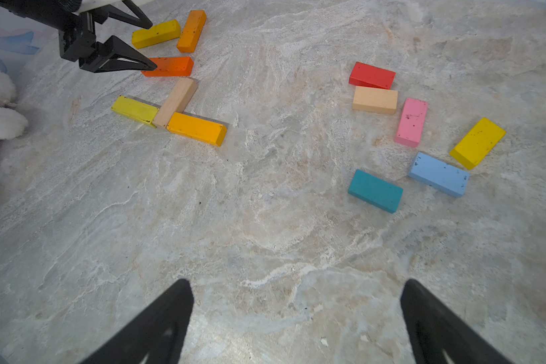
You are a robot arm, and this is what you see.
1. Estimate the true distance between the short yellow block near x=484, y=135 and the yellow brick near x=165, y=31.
21.4 inches
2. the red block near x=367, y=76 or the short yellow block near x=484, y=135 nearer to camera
the short yellow block
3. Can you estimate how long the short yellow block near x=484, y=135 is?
2.6 inches
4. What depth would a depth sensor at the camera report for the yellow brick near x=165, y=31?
16.6 inches
